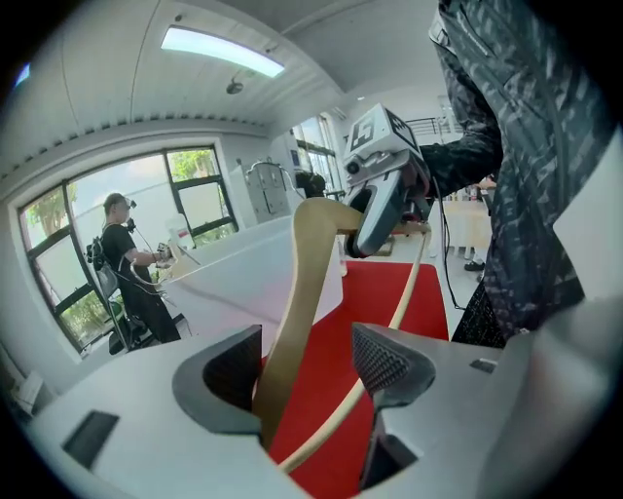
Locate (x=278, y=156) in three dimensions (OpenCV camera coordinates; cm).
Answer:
(-77.4, -231.5, 318.5)

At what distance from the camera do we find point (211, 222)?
242.4cm

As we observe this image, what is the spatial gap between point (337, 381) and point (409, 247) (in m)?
2.42

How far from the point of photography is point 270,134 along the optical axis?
2760 millimetres

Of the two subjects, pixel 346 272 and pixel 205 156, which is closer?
pixel 346 272

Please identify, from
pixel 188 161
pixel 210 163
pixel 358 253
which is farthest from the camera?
pixel 210 163

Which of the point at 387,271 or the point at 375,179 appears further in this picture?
the point at 387,271

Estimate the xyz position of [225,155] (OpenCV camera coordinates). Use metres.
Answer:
(-1.555, -1.751, 2.185)

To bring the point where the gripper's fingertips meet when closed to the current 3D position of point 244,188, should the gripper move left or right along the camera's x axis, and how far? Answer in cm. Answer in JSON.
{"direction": "left", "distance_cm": 108.1}

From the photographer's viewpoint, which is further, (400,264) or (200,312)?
(400,264)

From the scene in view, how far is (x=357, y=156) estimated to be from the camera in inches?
6.57

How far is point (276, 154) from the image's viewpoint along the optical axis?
314.3cm

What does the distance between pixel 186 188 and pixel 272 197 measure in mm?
1535

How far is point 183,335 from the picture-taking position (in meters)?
1.36

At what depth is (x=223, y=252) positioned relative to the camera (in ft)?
1.27

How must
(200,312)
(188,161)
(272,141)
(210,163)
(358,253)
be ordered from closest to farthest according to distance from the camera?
(358,253), (200,312), (188,161), (210,163), (272,141)

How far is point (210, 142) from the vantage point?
6.737ft

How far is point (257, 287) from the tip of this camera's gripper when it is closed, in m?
0.16

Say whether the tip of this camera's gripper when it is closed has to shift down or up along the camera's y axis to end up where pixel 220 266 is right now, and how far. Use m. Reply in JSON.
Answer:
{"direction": "up", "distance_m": 0.031}

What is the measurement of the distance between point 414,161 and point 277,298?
0.29 m

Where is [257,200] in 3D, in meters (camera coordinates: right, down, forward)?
(-0.903, -0.867, 2.345)

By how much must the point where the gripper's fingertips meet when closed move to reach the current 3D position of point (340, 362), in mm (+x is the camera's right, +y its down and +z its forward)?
(46, 150, 121)

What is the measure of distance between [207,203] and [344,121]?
19.587ft

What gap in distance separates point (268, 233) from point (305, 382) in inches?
15.67

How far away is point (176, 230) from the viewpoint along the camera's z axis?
4.723ft

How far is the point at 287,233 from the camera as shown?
0.25 m

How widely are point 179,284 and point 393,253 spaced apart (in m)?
2.34
